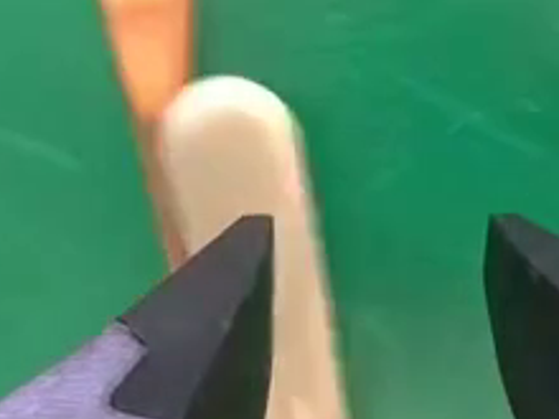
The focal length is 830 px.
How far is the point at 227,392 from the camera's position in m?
0.073

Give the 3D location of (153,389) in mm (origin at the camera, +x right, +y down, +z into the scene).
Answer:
(-9, 13, 65)

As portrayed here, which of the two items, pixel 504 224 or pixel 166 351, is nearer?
pixel 166 351

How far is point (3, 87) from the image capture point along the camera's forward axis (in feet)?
0.427

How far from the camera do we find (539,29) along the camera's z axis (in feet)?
0.372

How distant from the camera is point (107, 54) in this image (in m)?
0.126

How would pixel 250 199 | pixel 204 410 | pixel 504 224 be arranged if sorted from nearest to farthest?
pixel 204 410 < pixel 504 224 < pixel 250 199

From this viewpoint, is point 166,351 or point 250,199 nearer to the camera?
point 166,351

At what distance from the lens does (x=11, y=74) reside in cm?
13.0

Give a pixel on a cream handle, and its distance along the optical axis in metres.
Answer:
(179,148), 0.123 metres

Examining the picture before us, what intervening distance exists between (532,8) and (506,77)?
1.0 cm

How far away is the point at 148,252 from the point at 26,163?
0.94 inches

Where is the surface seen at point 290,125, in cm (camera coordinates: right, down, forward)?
(0.2, -1.3, 12.2)

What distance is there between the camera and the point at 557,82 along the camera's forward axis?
0.376 ft

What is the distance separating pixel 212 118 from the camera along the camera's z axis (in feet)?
0.397

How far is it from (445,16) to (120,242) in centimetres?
6.1

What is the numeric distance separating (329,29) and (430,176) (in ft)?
0.086

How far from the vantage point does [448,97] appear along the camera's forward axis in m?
0.118
